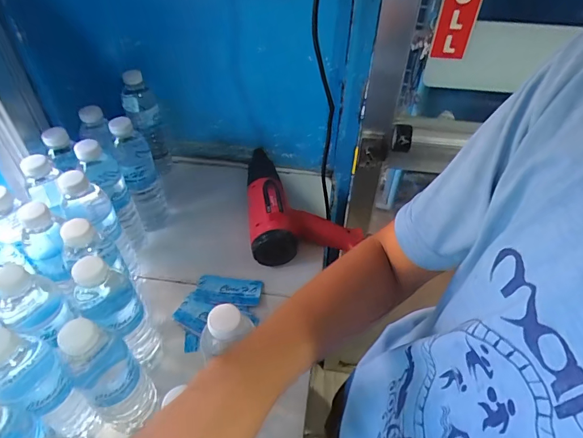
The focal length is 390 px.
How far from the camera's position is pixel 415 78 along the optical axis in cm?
66.4

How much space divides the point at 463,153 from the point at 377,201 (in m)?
0.501

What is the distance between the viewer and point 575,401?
0.624 ft

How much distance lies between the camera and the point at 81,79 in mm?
844

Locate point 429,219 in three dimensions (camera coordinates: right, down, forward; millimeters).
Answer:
(114, 1, 327)

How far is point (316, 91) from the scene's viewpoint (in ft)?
3.092

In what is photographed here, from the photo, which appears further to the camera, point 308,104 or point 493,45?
point 308,104

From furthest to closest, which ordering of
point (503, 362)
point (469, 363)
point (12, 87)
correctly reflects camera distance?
point (12, 87), point (469, 363), point (503, 362)

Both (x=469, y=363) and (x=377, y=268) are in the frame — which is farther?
(x=377, y=268)

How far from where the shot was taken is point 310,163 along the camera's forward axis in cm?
86.5

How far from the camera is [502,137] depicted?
0.273 meters

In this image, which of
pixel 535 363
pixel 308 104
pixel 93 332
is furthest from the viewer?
pixel 308 104

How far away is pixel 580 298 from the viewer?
0.629 ft

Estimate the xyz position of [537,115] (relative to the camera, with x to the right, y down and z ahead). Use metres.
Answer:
(0.153, -0.064, 0.245)

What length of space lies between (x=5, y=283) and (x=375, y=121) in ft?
2.000

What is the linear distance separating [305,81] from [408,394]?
28.00 inches

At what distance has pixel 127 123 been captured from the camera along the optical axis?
600 mm

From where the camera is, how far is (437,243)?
1.057ft

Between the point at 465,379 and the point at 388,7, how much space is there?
1.625 feet

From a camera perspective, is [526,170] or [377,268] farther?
[377,268]

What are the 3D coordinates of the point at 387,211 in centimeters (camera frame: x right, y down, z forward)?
(20.3, -1.5, 83.3)

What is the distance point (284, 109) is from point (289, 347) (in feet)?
2.467

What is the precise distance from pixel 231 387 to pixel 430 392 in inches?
6.47
